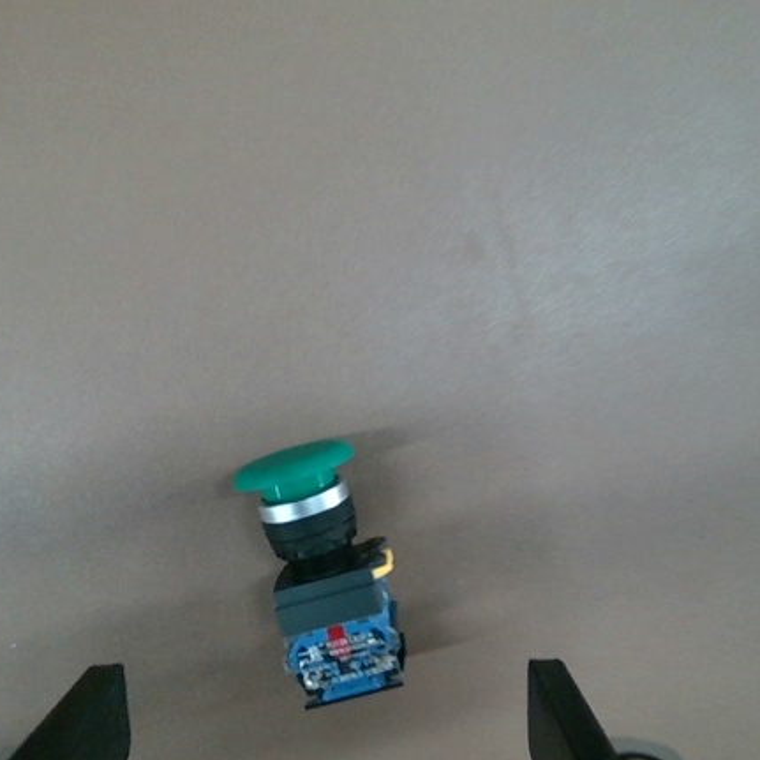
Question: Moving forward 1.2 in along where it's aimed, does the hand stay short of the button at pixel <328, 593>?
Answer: yep

